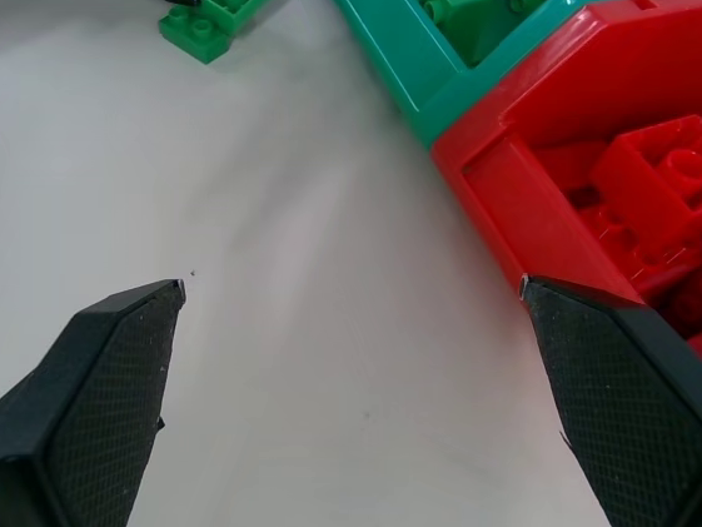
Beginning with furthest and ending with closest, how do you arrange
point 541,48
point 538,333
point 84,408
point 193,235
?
point 193,235
point 541,48
point 538,333
point 84,408

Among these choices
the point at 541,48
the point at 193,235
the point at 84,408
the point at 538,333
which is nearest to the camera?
the point at 84,408

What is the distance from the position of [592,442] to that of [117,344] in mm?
74

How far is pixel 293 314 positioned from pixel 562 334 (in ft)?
0.36

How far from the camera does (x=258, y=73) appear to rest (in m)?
0.23

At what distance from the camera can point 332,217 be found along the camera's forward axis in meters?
0.20

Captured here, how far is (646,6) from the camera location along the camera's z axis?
134mm

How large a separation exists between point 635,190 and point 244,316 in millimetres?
134

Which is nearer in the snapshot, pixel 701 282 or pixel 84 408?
pixel 84 408

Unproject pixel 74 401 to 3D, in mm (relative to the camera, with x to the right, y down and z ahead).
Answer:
(-34, 17, 60)

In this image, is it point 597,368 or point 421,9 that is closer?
point 597,368

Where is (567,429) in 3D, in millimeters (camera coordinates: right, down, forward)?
(37, 29, 87)

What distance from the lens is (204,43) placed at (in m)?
0.22

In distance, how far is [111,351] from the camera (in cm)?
6.9

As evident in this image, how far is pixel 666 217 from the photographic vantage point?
143mm

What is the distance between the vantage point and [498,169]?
0.16 m

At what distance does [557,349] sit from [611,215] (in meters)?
0.08

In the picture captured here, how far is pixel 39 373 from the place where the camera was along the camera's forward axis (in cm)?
6.3

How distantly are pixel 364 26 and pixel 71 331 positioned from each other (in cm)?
17.9

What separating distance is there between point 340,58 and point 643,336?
0.698 feet

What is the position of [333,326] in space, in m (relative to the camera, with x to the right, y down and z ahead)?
(-0.006, 0.023, 0.181)

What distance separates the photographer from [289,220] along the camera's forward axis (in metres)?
0.20

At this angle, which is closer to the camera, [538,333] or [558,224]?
[538,333]
